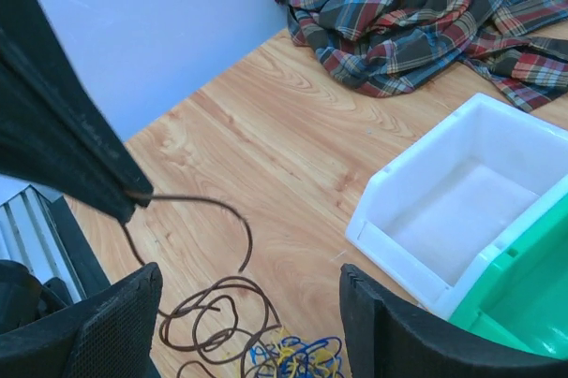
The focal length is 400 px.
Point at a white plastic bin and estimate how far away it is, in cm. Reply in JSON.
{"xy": [462, 192], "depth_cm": 41.4}
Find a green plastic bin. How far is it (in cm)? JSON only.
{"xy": [567, 297], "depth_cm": 33.1}
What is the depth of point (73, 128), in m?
0.11
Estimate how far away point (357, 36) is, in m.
0.55
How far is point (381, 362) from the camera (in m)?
0.09
